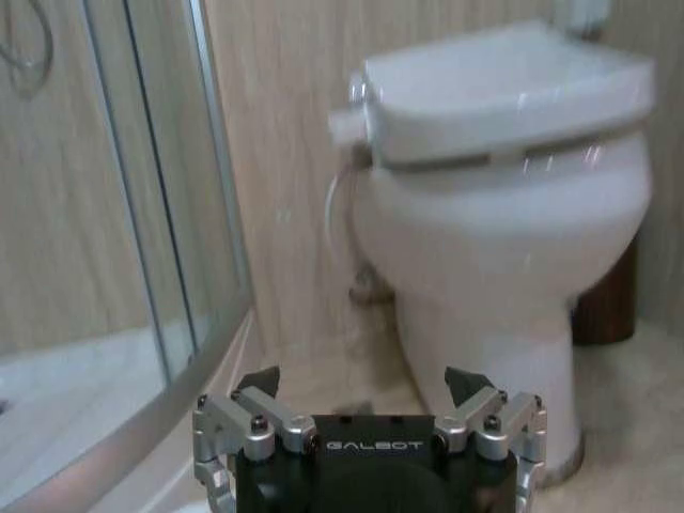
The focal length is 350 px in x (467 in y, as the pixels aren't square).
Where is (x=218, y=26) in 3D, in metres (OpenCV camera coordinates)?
(-0.321, -0.450, 0.875)

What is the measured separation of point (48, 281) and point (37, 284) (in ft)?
0.10

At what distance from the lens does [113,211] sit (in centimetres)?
89.5

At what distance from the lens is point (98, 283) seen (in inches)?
36.19

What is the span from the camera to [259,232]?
964 millimetres

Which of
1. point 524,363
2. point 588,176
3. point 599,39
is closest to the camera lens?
point 588,176

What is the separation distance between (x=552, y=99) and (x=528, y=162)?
0.05 metres

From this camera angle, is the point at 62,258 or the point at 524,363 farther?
the point at 62,258

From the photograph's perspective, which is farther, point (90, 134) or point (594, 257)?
point (90, 134)

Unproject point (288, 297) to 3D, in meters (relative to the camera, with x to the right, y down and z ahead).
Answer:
(-0.164, 0.075, 1.001)

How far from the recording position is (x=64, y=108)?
2.814 feet

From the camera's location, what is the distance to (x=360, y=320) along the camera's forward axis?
1.01 metres

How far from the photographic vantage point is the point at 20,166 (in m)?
0.88

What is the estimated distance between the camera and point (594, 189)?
1.242 feet

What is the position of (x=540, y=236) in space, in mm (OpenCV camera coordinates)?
(223, -22, 394)

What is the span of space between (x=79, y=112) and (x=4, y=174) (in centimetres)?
22.8

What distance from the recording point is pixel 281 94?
0.91 metres

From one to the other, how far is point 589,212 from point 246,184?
2.579 ft

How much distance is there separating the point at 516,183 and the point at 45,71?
107.1cm

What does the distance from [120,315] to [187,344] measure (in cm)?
41.0

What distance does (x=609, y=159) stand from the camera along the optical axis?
375mm

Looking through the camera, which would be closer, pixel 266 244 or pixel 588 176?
pixel 588 176

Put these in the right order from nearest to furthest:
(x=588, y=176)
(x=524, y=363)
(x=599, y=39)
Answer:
(x=588, y=176) → (x=524, y=363) → (x=599, y=39)
